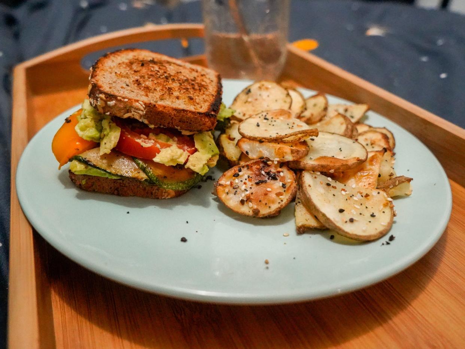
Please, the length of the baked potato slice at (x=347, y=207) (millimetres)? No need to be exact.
61 millimetres
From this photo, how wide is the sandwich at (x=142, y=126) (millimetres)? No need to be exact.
107 millimetres
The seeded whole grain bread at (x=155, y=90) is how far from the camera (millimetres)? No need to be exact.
371 millimetres
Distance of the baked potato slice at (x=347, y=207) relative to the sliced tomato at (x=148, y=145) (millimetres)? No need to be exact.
134 millimetres
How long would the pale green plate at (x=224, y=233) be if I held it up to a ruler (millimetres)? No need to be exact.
246 millimetres
